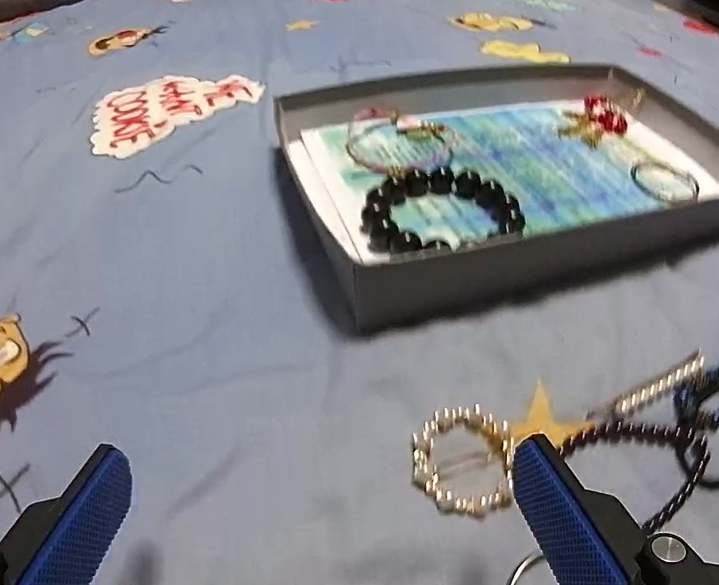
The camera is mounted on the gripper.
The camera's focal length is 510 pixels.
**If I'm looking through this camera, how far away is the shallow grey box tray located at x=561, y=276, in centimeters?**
22

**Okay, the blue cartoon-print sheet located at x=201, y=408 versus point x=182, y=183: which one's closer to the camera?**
blue cartoon-print sheet located at x=201, y=408

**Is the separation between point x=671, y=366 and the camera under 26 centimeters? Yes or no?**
yes

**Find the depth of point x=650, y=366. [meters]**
0.19

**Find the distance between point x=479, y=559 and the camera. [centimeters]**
14

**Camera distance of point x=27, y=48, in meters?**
0.58

